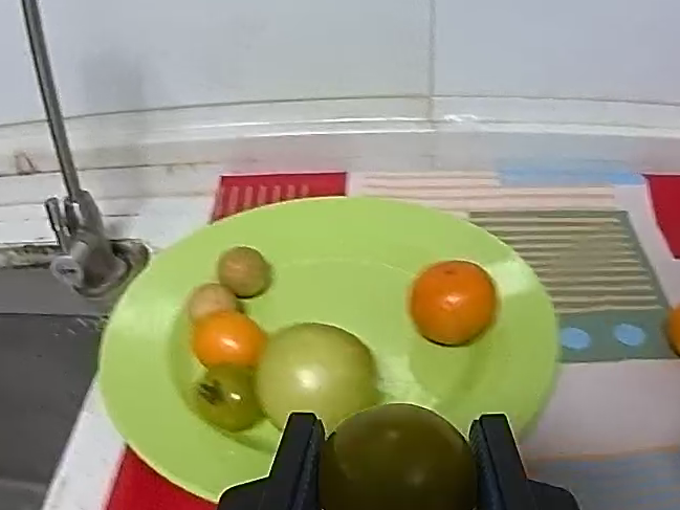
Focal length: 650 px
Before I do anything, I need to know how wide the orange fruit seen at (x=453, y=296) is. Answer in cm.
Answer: ~4.1 centimeters.
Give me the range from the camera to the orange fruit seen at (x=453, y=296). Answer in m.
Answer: ~0.295 meters.
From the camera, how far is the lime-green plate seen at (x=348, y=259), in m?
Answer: ~0.366 meters.
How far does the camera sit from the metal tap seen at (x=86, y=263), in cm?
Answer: ~35.6 centimeters.
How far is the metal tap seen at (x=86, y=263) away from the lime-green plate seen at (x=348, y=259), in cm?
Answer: ~15.9 centimeters.
